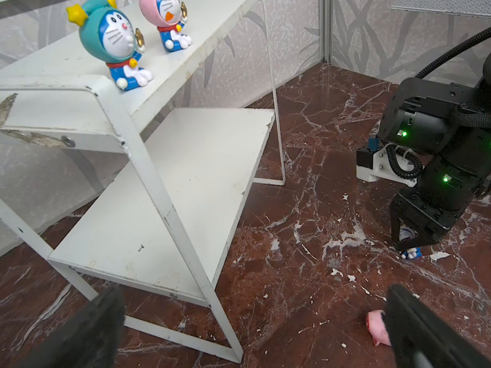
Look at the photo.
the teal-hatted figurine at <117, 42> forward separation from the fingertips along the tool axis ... 0.096 meters
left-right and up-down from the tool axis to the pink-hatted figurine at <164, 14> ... 0.060 meters to the left, 0.082 meters up
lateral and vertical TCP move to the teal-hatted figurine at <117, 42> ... 0.074 meters to the left, 0.070 meters up
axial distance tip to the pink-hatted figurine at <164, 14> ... 0.147 meters
